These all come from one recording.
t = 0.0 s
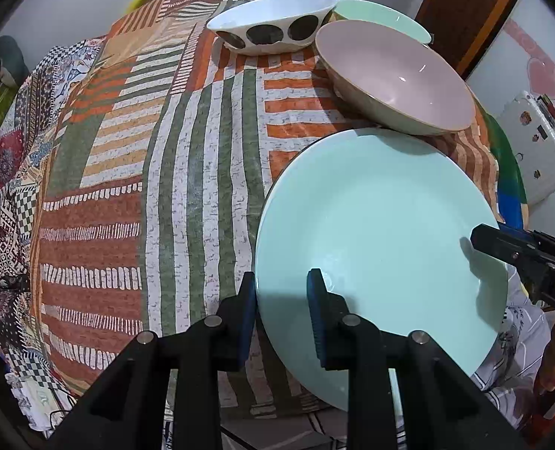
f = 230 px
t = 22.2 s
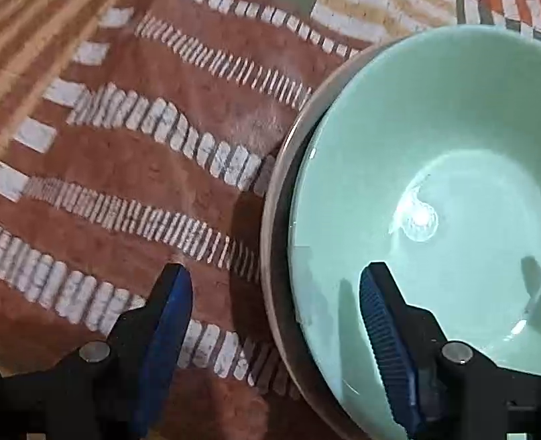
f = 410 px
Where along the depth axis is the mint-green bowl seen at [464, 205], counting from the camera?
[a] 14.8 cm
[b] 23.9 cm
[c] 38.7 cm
a

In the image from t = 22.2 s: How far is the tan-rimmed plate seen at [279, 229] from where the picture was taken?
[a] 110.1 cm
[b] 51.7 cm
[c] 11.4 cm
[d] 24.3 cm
c

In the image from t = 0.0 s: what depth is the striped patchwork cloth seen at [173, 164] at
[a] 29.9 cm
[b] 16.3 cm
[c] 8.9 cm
b

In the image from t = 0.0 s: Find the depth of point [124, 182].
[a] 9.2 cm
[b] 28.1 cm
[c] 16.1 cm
c

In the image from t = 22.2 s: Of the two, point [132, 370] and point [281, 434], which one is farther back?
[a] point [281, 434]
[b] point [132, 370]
a

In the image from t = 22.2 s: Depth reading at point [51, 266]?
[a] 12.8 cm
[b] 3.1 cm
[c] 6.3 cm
a

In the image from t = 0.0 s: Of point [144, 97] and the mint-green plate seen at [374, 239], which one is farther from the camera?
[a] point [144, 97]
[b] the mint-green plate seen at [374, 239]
a

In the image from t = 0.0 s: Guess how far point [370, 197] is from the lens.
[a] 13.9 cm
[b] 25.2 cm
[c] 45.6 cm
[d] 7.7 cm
a

